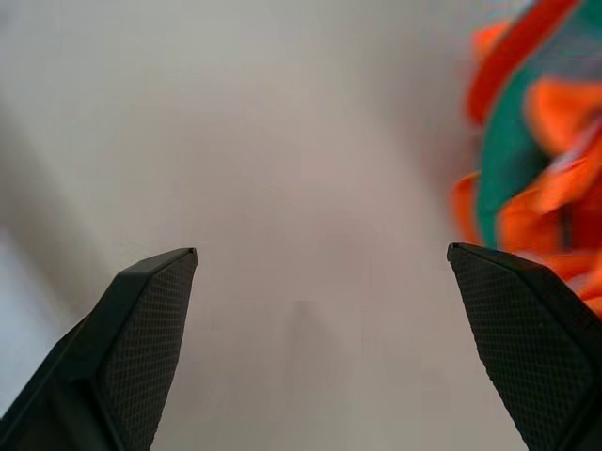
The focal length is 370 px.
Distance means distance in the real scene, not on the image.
Prompt: Tell me how far it is between the spot at (x=529, y=200) and the spot at (x=549, y=103). Answer in a sentence.
Response: That's roughly 35 mm.

Prompt: Is the gap between the camera and the spot at (x=151, y=313) smaller than 60 mm?
Response: No.

Prompt: I wonder if the spot at (x=544, y=321) is further away from the camera than the spot at (x=529, y=200).
Response: No.

Prompt: quick check: the spot at (x=549, y=103) or the spot at (x=124, y=285) closer to cam? Answer in a sentence.
Response: The spot at (x=124, y=285) is in front.

Prompt: Could you estimate how far the spot at (x=501, y=327) is from the camera? Tell me briefly.
Response: Estimated at 78 mm.

